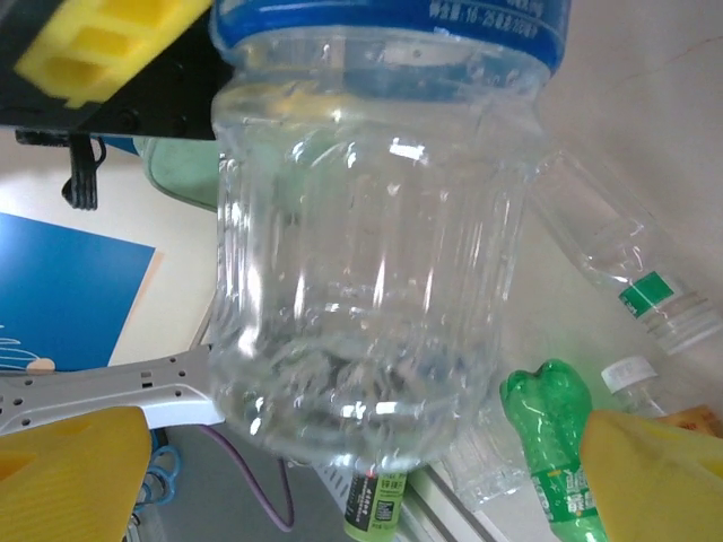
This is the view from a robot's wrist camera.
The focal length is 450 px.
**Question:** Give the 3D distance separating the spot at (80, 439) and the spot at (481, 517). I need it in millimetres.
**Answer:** From the spot at (80, 439) to the spot at (481, 517) it is 382 mm.

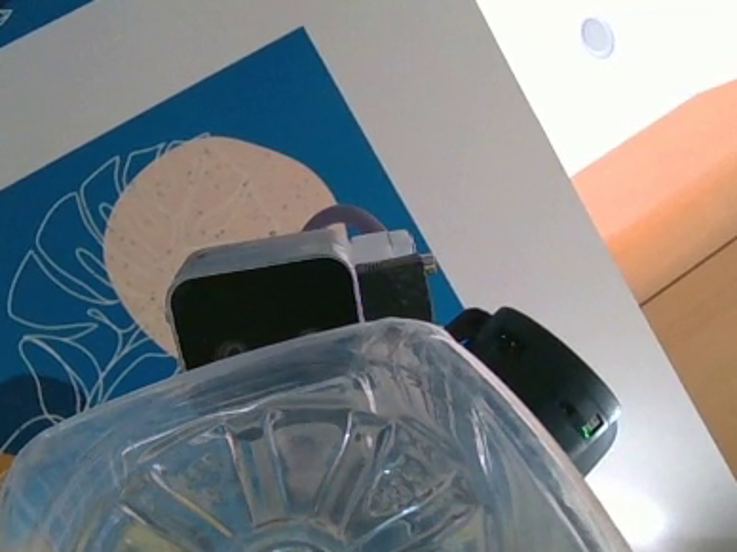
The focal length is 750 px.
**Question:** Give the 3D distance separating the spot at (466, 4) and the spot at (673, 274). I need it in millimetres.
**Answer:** From the spot at (466, 4) to the spot at (673, 274) it is 517 mm.

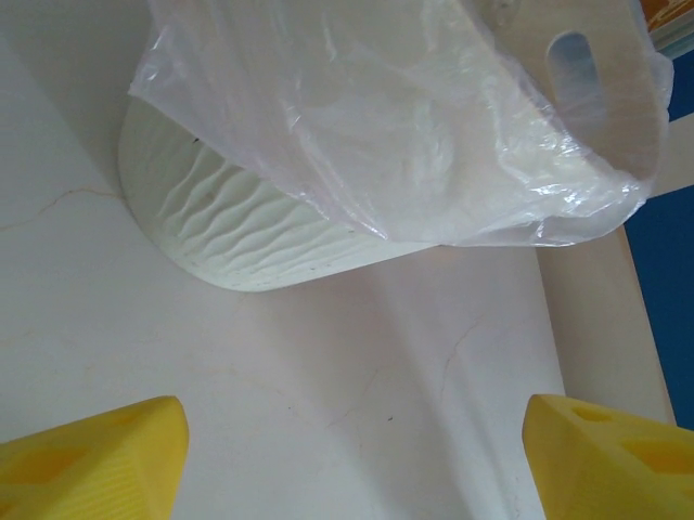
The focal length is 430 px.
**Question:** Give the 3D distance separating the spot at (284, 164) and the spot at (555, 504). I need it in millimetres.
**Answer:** From the spot at (284, 164) to the spot at (555, 504) it is 136 mm.

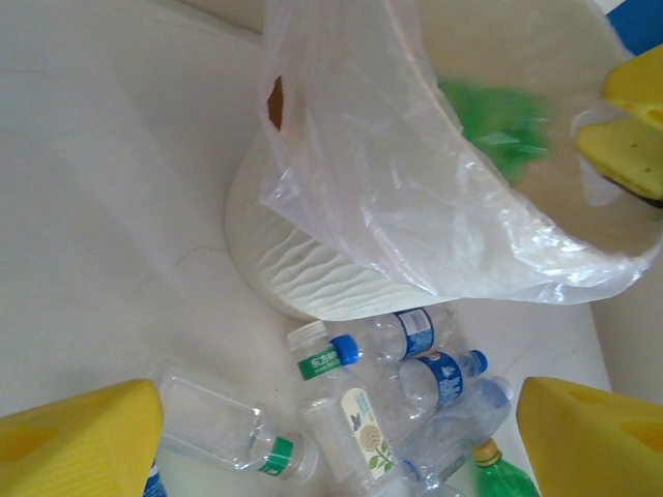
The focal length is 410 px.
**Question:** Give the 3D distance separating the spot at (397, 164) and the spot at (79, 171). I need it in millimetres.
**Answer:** From the spot at (397, 164) to the spot at (79, 171) it is 322 mm.

